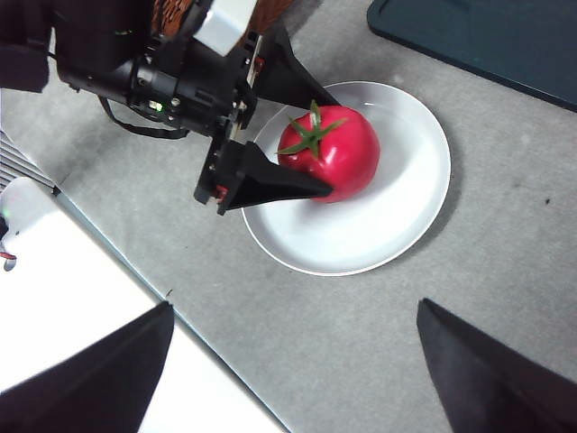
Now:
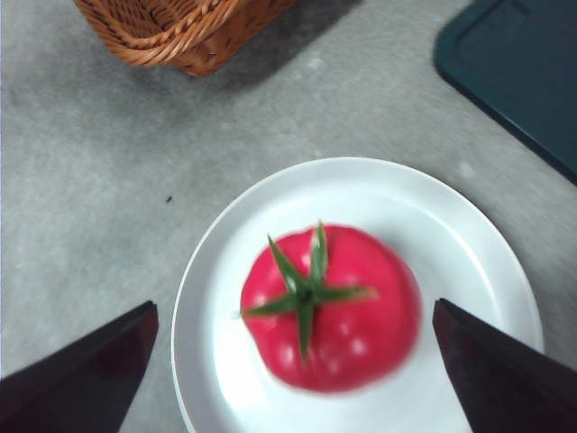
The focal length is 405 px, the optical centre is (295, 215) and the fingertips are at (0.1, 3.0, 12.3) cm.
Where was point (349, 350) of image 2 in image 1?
[337, 158]
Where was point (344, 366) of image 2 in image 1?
[337, 166]
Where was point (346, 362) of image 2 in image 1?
[337, 164]
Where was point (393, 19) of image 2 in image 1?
[340, 10]
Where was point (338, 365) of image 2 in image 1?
[334, 166]
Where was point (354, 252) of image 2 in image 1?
[334, 113]
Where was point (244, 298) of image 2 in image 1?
[280, 148]
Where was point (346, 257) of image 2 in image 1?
[330, 116]
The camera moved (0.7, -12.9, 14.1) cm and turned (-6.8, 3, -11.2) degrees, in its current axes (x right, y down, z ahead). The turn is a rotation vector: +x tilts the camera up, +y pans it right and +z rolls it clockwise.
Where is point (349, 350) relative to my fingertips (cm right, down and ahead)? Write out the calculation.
Match in image 1: (337, 158)
Lens distortion: small
Without the rotation = (337, 158) rotated by (6.8, -3, 11.2) degrees = (332, 116)
Disparity in y = 116 - 350 = -234 px
Pixels from centre = 116 - 215 = -99 px
Depth = (focal length · move down - pixels from centre · move ahead) / disparity = (405 · (-12.9) - (-99) · 14.1) / (-234) = (-5224.5 - (-1395.9)) / (-234) = -3828.6 / (-234) = 16.4 cm
Right of the camera = (x - centre x) · depth / focal length = (349 - 295) · 16.4 / 405 = 2.2 cm
Down from the camera = (y - centre y) · depth / focal length = (350 - 215) · 16.4 / 405 = 5.5 cm
Offset = (right, down, depth) - fingertips = (2.2, 5.5, 16.4) - (0.1, 3.0, 12.3) = (2.1, 2.5, 4.1) cm
Between the fingers? no
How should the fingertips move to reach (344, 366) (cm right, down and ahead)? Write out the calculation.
Match in image 1: (337, 166)
Lens distortion: small
Without the rotation = (337, 166) rotated by (6.8, -3, 11.2) degrees = (330, 124)
Disparity in y = 124 - 366 = -242 px
Pixels from centre = 124 - 215 = -91 px
Depth = (focal length · move down - pixels from centre · move ahead) / disparity = (405 · (-12.9) - (-91) · 14.1) / (-242) = (-5224.5 - (-1283.1)) / (-242) = -3941.4 / (-242) = 16.3 cm
Right of the camera = (x - centre x) · depth / focal length = (344 - 295) · 16.3 / 405 = 2.0 cm
Down from the camera = (y - centre y) · depth / focal length = (366 - 215) · 16.3 / 405 = 6.1 cm
Offset = (right, down, depth) - fingertips = (2.0, 6.1, 16.3) - (0.1, 3.0, 12.3) = (1.9, 3.1, 4.0) cm
Between the fingers? no
